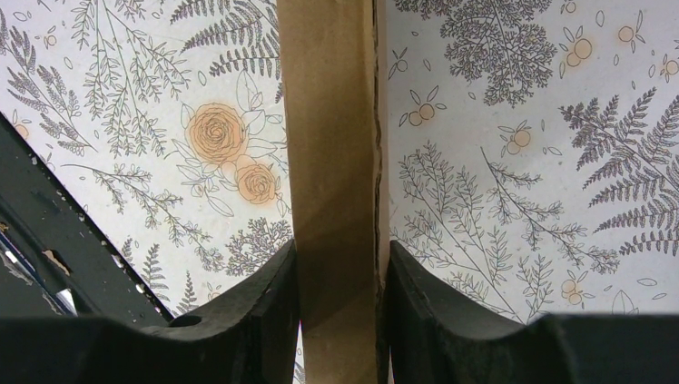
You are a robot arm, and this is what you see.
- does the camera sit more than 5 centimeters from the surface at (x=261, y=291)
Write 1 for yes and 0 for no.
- 1
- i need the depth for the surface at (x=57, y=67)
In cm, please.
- 25.8 centimeters
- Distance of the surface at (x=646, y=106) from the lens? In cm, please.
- 22.9 centimeters
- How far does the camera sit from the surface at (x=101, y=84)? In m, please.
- 0.258 meters
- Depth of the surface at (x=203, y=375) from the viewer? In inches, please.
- 2.1 inches
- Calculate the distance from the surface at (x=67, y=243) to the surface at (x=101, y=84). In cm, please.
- 11.8 centimeters
